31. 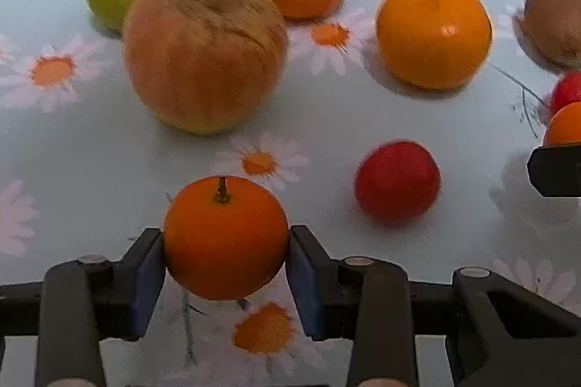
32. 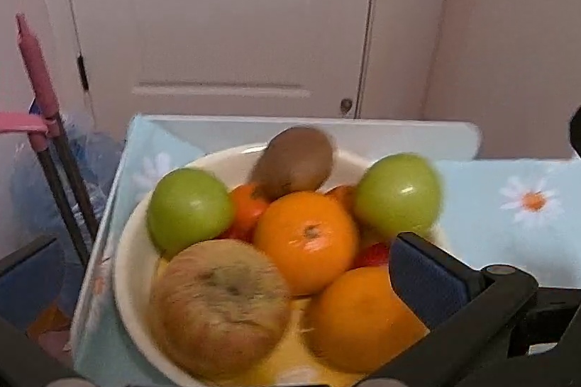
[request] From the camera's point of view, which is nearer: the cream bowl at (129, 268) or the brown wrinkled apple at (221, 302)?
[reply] The brown wrinkled apple
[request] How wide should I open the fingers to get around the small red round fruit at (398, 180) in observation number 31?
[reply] 1.3 inches
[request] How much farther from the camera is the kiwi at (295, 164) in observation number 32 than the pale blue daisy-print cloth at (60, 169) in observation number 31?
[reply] 3.4 inches
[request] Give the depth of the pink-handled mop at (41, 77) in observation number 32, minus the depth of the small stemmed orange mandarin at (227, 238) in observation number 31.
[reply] 14.1 inches
